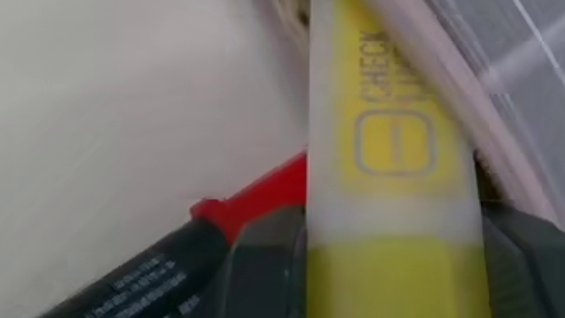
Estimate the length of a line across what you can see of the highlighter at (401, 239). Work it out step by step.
Real size ≈ 2.3 cm
Opposite edges: (308, 239), (481, 239)
Apparent size = 481 - 308 = 173 px
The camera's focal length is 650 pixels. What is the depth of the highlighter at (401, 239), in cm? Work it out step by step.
Distance = focal length · real size / apparent size = 650 · 2.3 / 173 = 8.6 cm
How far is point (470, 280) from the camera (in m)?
0.084
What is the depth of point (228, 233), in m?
0.118
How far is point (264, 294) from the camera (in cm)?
7.0
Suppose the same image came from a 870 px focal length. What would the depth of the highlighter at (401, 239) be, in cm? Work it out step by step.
Distance = focal length · real size / apparent size = 870 · 2.3 / 173 = 11.6 cm
